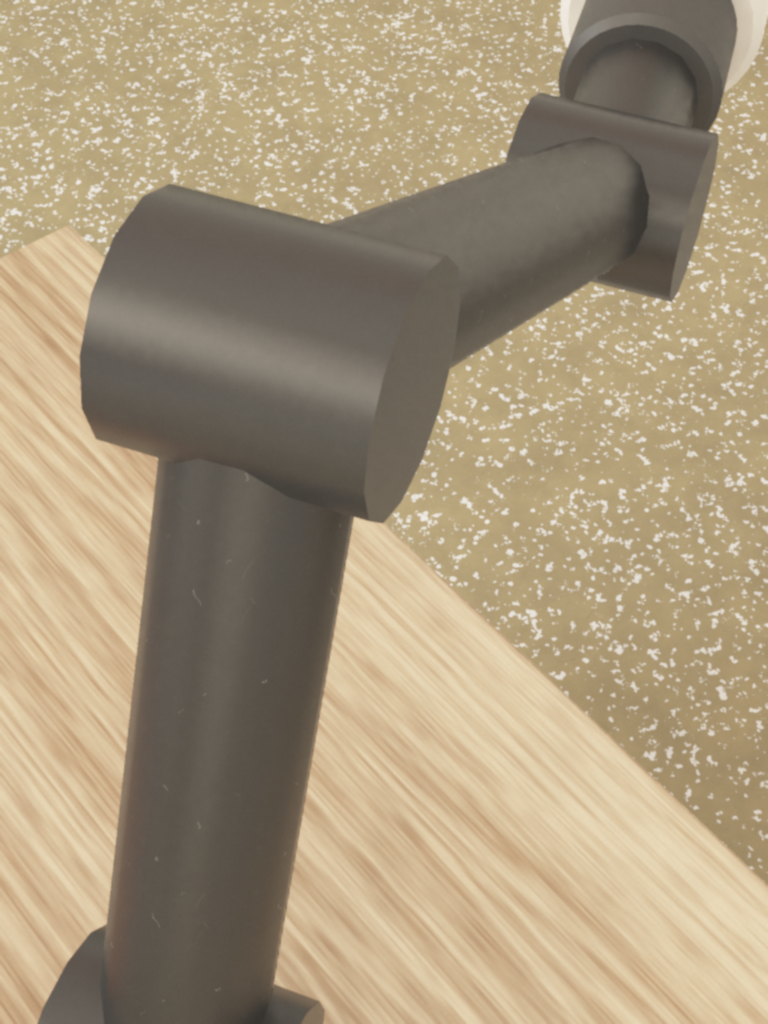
Question: Which would the camera see as farther away: pixel (x=563, y=93) or pixel (x=269, y=341)?
1: pixel (x=269, y=341)
2: pixel (x=563, y=93)
Answer: 2: pixel (x=563, y=93)

Question: How far away does pixel (x=220, y=290) sit from the point where this was shot?
1: 16.9 cm
2: 8.9 cm
3: 4.7 cm
4: 32.0 cm
Answer: 4: 32.0 cm

Question: Of pixel (x=604, y=895) and pixel (x=733, y=81), which has the smaller depth?
1: pixel (x=733, y=81)
2: pixel (x=604, y=895)
Answer: 2: pixel (x=604, y=895)

